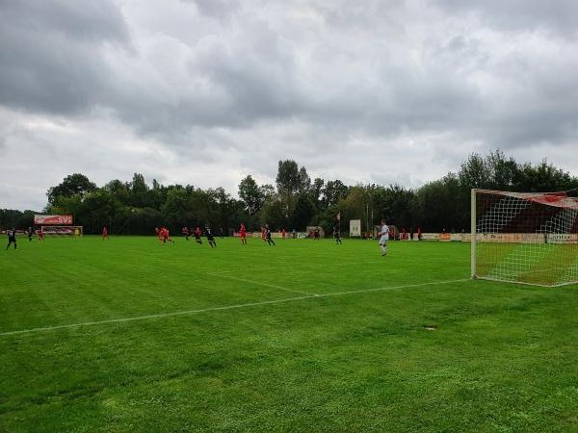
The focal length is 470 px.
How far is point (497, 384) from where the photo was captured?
5.03m

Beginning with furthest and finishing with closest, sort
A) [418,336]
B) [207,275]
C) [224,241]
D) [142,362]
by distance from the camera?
[224,241] → [207,275] → [418,336] → [142,362]

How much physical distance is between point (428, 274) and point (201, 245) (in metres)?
27.8

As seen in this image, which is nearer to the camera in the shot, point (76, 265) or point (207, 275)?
point (207, 275)

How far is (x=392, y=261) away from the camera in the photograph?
70.8ft

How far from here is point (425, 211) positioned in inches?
2864

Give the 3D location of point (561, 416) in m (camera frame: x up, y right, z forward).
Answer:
(-1.81, 2.46, 4.22)

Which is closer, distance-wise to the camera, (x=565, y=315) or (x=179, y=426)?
(x=179, y=426)

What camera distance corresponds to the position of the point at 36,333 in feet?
24.8

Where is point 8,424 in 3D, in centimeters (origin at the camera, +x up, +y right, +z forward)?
(-186, -251, 417)

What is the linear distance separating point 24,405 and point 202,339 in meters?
2.79

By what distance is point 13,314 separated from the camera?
9250mm

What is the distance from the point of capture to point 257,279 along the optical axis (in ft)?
48.1

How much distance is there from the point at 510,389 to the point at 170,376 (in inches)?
146

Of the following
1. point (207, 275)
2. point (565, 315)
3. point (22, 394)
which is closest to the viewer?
point (22, 394)

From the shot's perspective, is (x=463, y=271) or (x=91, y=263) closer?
(x=463, y=271)

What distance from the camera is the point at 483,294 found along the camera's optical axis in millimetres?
11172

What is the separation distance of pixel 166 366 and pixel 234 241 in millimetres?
46913

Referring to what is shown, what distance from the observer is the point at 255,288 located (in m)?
12.6

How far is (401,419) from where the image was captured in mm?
4188

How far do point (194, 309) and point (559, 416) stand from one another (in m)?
6.94

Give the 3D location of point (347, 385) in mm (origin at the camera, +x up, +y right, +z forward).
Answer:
(-1814, 625, 5012)

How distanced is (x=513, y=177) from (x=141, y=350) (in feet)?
228
